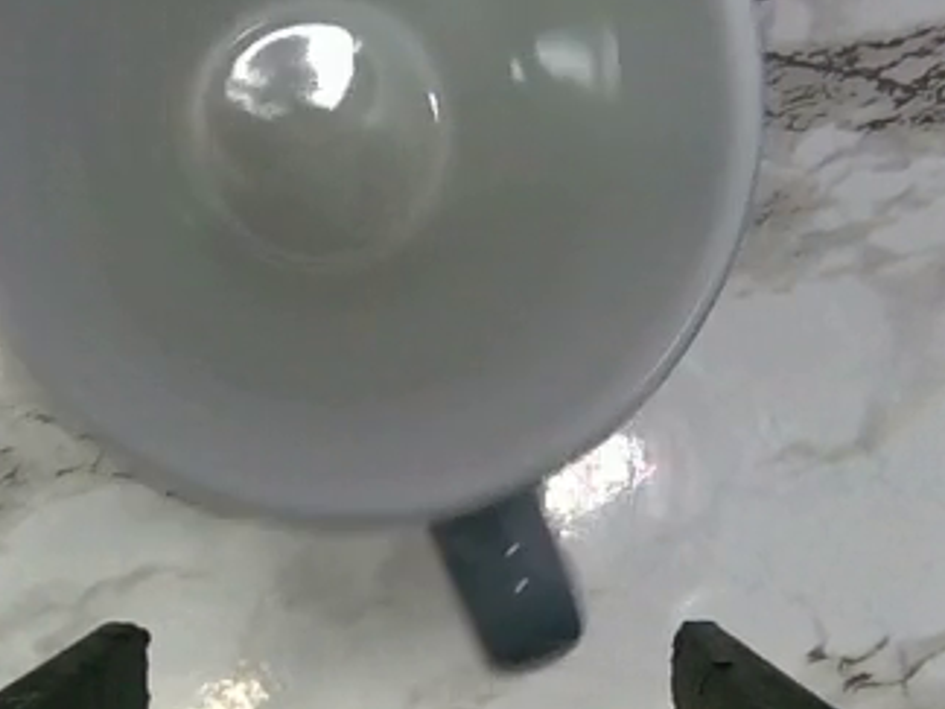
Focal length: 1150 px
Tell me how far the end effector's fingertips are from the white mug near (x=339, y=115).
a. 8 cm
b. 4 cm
a
